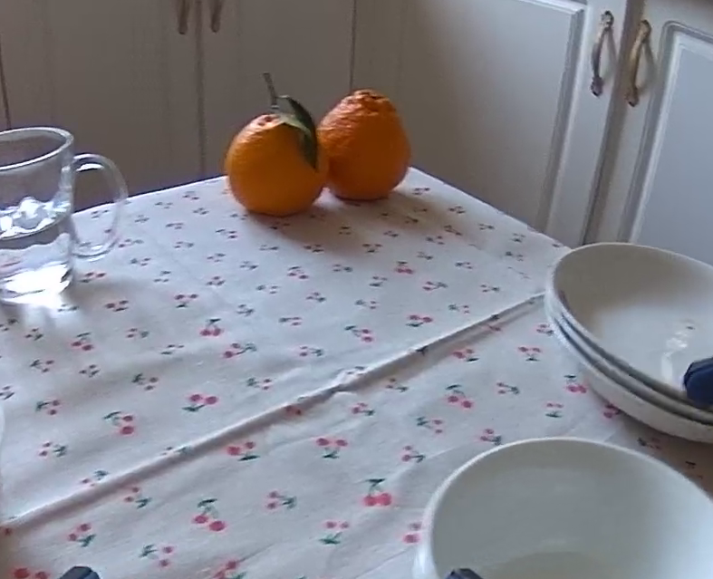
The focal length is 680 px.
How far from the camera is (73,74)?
105.6 centimetres

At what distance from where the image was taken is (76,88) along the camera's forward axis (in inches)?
42.19

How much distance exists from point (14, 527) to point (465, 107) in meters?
1.157

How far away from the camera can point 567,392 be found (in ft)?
1.206

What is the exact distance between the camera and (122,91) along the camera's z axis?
113.3cm

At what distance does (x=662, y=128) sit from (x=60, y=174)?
2.936ft

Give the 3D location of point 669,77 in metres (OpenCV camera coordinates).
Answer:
(0.478, -0.340, 0.920)

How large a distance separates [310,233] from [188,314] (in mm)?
140

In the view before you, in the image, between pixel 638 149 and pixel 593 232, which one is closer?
pixel 638 149

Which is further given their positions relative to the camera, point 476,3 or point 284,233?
point 476,3

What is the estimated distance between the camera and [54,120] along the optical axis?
106.9cm

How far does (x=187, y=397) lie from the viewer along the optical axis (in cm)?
33.2

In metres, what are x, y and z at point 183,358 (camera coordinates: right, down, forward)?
(-0.093, 0.036, 0.357)

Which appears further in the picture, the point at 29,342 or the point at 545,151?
the point at 545,151

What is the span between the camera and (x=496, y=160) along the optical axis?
1.231 meters

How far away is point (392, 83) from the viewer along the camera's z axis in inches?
54.19

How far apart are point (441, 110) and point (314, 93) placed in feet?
0.951

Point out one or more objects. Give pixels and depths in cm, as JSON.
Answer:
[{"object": "cherry-print tablecloth", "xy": [245, 390], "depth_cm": 34.1}, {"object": "white bowl", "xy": [590, 535], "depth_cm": 24.4}]
